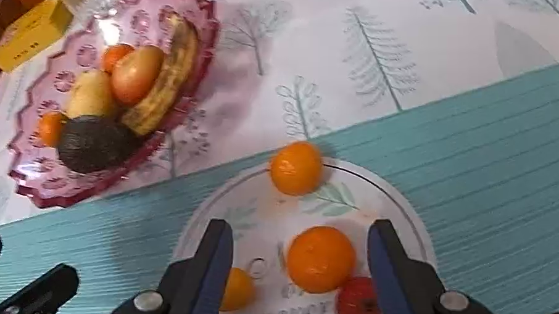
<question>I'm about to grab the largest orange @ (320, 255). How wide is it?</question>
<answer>4.3 cm</answer>
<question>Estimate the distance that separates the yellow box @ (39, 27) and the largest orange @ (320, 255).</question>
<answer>62.5 cm</answer>
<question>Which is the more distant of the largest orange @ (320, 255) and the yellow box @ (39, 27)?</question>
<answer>the yellow box</answer>
